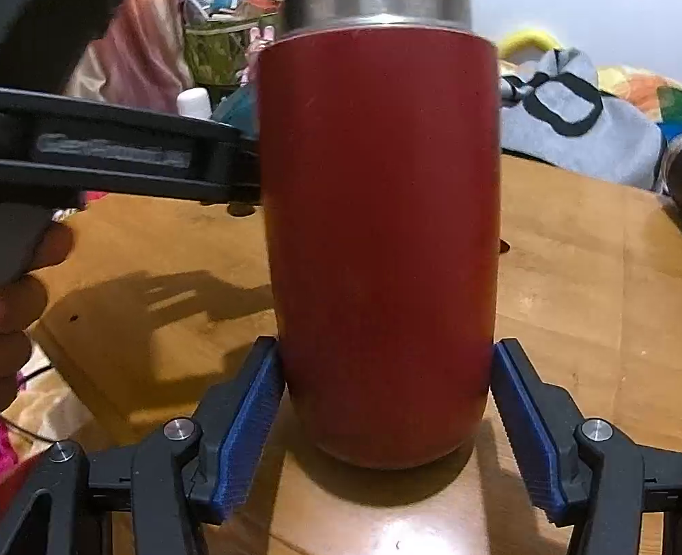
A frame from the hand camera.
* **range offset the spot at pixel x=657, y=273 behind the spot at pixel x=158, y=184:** 10 cm.
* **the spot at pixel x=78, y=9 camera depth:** 9 cm.
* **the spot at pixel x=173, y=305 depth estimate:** 19 cm.
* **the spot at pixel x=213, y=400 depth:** 9 cm.
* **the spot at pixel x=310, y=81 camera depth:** 8 cm.
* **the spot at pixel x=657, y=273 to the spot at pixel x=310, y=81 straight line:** 22 cm.
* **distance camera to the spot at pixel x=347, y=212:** 8 cm.
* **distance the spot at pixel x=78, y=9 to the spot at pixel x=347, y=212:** 11 cm.
